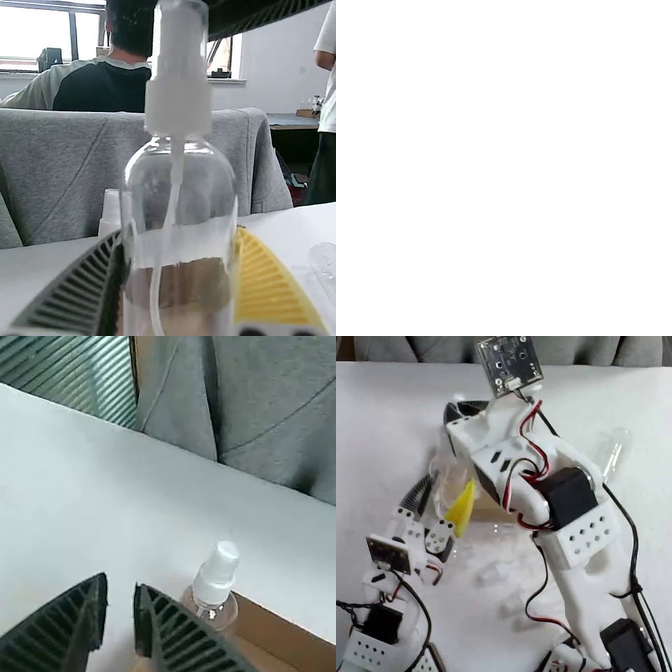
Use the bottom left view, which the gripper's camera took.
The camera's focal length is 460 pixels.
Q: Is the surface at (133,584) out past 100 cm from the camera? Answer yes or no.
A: no
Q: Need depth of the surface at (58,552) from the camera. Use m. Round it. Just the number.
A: 0.42
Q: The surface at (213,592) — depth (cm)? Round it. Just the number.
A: 28
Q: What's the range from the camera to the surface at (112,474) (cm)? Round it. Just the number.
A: 49
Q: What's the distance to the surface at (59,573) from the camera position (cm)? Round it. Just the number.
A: 41
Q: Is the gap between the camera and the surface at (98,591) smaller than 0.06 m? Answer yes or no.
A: no
